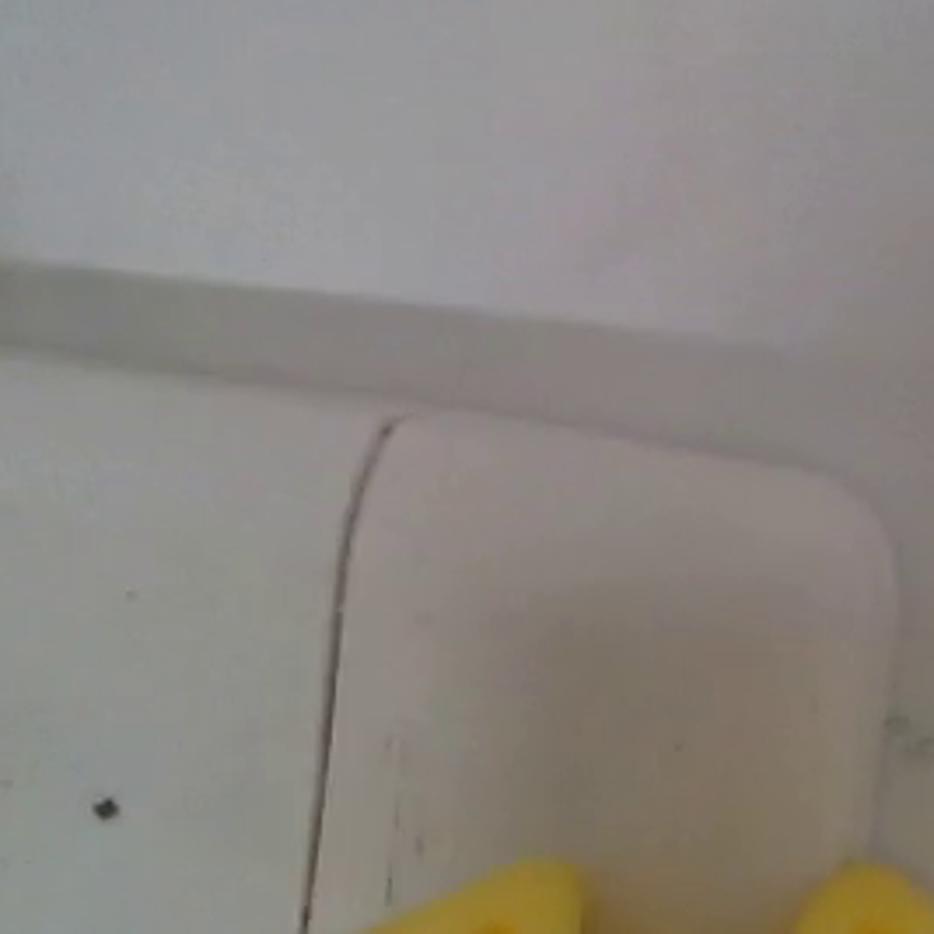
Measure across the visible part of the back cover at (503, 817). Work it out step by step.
Real span ≈ 3.4 cm
Endpoints: (328, 785), (824, 876)
Apparent span = √((824 - 328)² + (876 - 785)²) = 504 px
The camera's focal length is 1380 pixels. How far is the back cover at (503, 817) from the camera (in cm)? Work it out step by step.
Distance from the camera = focal length × real span / apparent span = 1380 × 3.4 / 504 = 9.3 cm
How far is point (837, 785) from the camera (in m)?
0.088
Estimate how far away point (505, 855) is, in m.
0.091
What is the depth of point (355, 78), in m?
0.109
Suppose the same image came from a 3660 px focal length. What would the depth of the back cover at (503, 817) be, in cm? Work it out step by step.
Distance from the camera = focal length × real span / apparent span = 3660 × 3.4 / 504 = 24.7 cm
